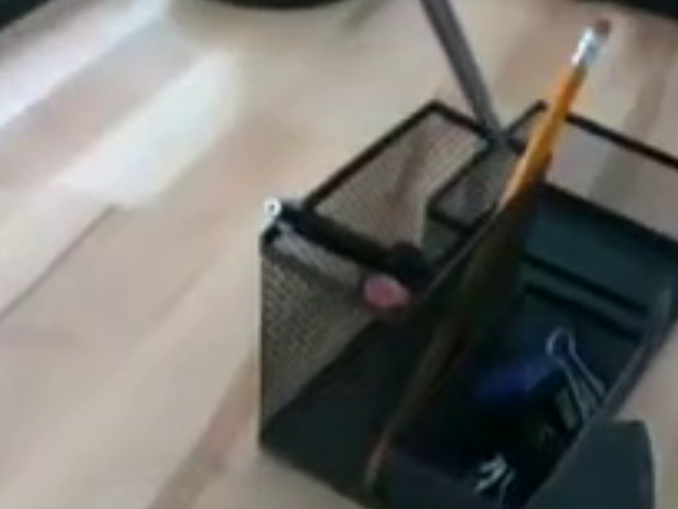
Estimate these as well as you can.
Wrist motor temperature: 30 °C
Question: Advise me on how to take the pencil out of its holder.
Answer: Grip the pencil gently near its upper end and pull it out along its length so the holder doesn't tip.

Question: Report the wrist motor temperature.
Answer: The wrist motor temperature is 30 °C.

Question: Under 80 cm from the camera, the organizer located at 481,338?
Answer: Yes

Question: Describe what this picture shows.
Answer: A black mesh desk organizer holding a pencil, binder clips and other small items stands on a light wooden surface.

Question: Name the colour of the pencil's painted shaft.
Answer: The pencil's shaft is yellow-orange.

